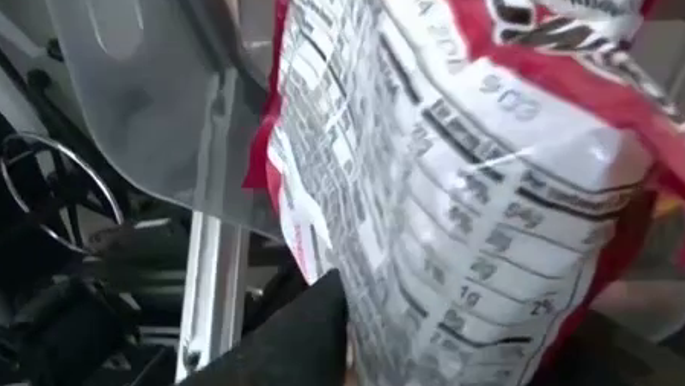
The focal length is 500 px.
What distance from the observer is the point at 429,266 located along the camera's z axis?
6.3 cm

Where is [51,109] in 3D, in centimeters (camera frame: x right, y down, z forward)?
(-84.0, -24.2, 148.6)

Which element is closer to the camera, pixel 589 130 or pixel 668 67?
pixel 589 130

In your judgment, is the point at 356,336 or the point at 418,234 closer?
the point at 418,234

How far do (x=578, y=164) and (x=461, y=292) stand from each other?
22 mm

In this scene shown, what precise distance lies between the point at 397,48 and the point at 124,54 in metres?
0.156

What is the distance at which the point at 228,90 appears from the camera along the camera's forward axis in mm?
237

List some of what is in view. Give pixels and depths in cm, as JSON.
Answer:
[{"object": "red-and-white packet", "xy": [466, 174], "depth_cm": 5.6}]

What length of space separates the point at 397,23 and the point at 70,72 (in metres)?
0.141

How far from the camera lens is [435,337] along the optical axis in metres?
0.067

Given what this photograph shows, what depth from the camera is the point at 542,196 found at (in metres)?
0.052

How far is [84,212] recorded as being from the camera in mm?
1545

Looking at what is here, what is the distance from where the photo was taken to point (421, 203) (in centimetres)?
6.2

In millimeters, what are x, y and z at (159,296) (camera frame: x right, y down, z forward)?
(-130, 74, 359)

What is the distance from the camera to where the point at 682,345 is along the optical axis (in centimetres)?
13.5

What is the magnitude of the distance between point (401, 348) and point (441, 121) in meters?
0.035

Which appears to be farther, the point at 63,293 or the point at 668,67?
the point at 63,293

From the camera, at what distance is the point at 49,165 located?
1.517m
